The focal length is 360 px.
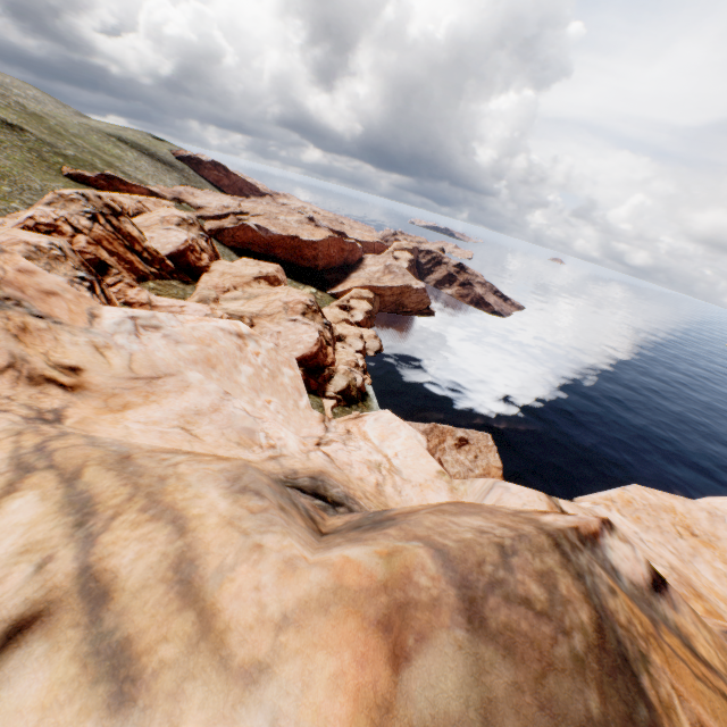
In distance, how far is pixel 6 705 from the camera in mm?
2650

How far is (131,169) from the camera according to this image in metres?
76.8

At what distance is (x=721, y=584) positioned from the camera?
1091cm

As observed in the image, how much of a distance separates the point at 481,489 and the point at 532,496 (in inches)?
58.0

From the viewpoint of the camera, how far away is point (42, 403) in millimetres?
7309

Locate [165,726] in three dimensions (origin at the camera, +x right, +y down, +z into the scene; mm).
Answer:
(-1443, 2642, 2646)

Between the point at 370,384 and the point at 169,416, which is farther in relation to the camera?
the point at 370,384

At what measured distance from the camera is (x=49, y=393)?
798 cm

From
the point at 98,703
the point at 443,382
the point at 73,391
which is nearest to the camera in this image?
the point at 98,703

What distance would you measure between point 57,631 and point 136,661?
0.80 m

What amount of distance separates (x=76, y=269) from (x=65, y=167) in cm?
4629

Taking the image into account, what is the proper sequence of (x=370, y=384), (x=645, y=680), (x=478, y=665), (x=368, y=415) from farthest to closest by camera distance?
1. (x=370, y=384)
2. (x=368, y=415)
3. (x=645, y=680)
4. (x=478, y=665)

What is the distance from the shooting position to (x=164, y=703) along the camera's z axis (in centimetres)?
276

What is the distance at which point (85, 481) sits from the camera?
4.85 meters

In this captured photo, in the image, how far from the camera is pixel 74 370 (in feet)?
29.3

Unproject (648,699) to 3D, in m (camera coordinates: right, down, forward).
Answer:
(2.66, 3.14, 3.40)

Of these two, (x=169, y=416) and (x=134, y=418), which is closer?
(x=134, y=418)

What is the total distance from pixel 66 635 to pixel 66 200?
52127 mm

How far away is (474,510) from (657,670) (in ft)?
8.01

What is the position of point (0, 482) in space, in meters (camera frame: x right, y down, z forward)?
(-4.72, 1.54, 4.73)

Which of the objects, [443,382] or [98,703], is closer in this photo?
[98,703]

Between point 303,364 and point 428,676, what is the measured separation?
136ft

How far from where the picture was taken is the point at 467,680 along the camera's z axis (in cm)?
313
